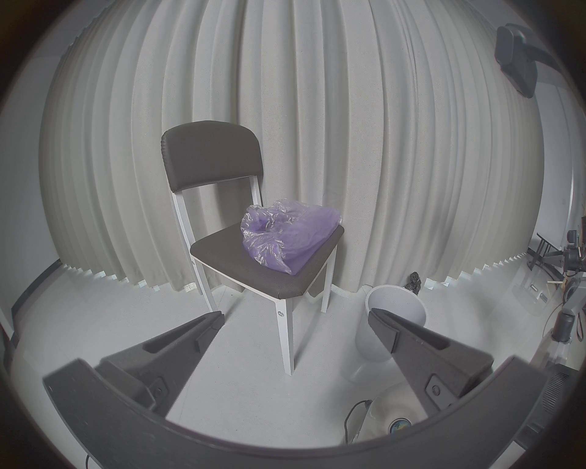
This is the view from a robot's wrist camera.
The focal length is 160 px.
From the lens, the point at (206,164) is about 0.432 metres away.
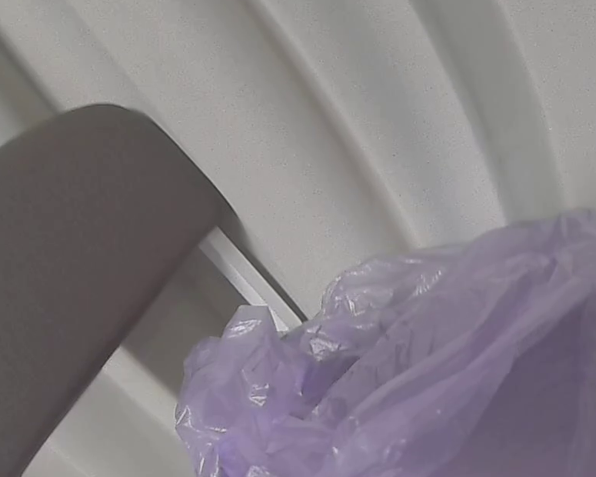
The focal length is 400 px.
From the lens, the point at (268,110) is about 0.396 metres away.
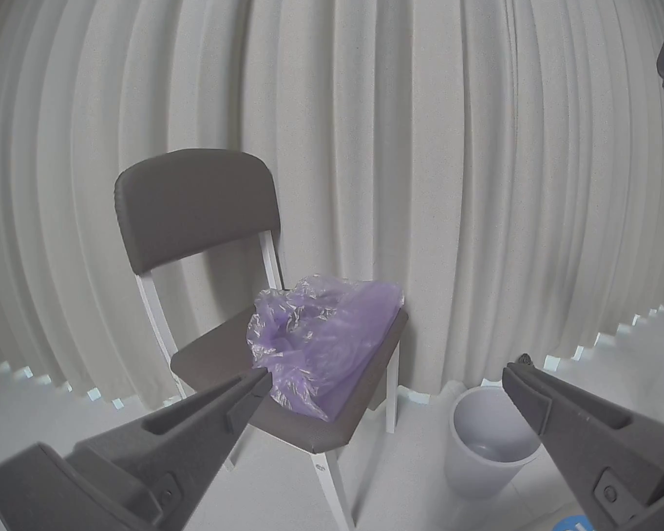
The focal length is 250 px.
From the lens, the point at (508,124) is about 0.477 metres away.
